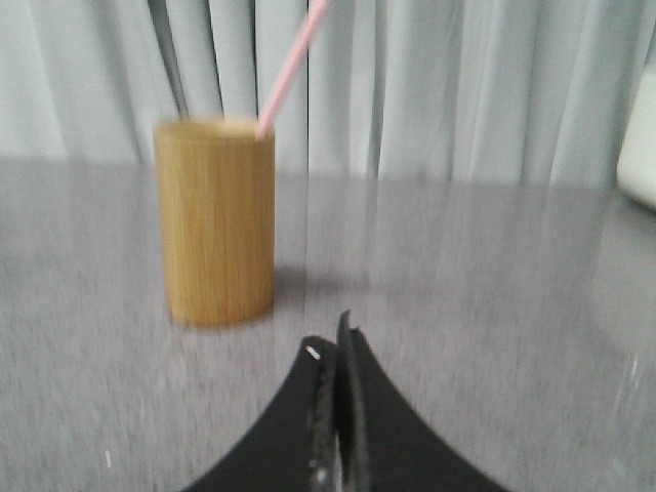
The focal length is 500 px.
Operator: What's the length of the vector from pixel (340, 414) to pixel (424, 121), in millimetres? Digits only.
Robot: 679
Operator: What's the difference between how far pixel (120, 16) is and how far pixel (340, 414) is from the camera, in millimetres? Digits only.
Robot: 614
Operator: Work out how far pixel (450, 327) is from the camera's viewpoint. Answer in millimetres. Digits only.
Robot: 366
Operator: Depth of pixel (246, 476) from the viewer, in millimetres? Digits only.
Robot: 64
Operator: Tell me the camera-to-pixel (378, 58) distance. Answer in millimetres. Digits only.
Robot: 709
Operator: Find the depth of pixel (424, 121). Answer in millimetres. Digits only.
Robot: 731
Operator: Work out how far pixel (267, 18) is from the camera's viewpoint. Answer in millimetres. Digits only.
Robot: 710
